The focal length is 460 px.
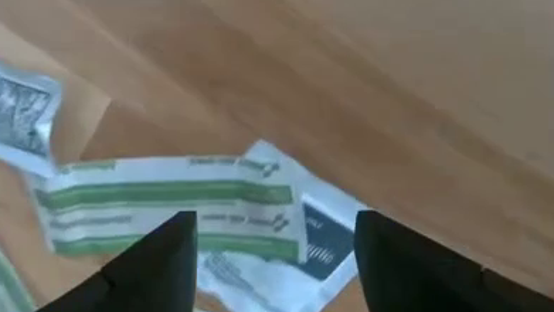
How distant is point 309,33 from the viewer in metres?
0.120

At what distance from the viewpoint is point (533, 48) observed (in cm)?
11.9

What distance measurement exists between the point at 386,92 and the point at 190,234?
0.211 ft

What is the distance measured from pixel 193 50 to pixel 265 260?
6.6cm

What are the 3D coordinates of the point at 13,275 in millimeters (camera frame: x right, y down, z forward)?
(-92, 42, 154)

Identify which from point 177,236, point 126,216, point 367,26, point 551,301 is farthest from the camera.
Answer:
point 126,216

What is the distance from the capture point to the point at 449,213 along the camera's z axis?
13.6cm

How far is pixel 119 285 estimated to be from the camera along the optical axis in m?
0.068

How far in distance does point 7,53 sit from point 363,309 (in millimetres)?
133

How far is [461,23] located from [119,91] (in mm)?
92

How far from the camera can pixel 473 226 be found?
137 mm

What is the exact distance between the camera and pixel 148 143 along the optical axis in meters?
0.133

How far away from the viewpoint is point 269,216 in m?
0.137

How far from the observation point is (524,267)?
141mm

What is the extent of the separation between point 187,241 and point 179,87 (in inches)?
2.04

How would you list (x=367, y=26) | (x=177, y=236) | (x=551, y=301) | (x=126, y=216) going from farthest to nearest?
(x=126, y=216)
(x=367, y=26)
(x=177, y=236)
(x=551, y=301)

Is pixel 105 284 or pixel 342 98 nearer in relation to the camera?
pixel 105 284

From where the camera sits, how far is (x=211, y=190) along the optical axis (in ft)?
0.446

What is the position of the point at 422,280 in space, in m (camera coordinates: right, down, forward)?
(0.024, 0.020, 0.078)

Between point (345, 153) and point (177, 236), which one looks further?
point (345, 153)

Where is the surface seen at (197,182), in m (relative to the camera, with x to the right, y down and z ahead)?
(-0.024, 0.008, 0.136)

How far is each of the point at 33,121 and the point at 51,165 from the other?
0.048 ft

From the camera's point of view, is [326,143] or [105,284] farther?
[326,143]
